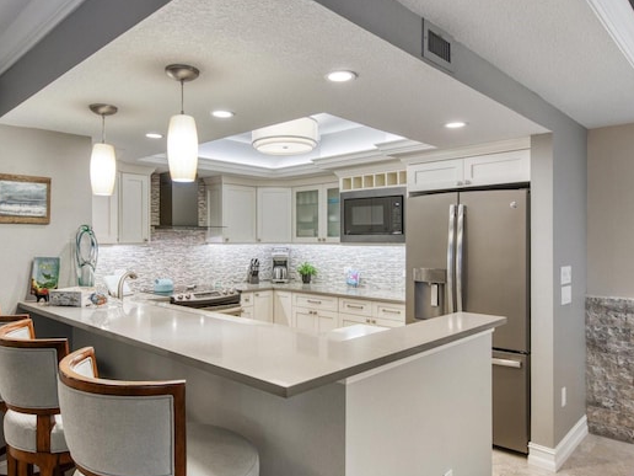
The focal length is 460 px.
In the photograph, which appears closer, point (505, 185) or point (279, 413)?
point (279, 413)

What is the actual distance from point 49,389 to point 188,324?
0.63m

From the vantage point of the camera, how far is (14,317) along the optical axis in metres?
2.19

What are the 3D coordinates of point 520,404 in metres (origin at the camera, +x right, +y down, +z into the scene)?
(1.42, 1.16, 3.30)

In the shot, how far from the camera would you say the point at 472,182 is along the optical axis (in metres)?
3.60

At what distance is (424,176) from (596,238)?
1426 millimetres

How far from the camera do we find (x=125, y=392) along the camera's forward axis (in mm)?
1220

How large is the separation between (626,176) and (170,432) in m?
3.78

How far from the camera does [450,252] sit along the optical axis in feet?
11.7

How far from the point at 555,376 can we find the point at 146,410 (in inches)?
116

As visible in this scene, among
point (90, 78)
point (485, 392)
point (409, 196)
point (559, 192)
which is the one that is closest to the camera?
point (90, 78)

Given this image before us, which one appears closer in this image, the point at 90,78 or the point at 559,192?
the point at 90,78

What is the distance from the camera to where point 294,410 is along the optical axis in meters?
1.65

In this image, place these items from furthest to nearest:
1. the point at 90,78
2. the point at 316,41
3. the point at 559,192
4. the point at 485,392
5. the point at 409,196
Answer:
the point at 409,196, the point at 559,192, the point at 485,392, the point at 90,78, the point at 316,41

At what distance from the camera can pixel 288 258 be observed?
20.4ft

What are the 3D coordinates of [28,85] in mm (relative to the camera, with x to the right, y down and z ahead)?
(-1458, -771, 2246)

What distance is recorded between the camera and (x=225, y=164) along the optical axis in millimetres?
5010

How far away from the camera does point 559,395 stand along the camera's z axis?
3296 mm

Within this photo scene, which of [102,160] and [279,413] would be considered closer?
[279,413]

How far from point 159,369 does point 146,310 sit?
0.40m

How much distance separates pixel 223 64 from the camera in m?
1.86

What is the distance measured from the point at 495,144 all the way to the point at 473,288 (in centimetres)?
107

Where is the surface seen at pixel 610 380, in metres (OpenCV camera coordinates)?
(2.27, 1.11, 3.70)
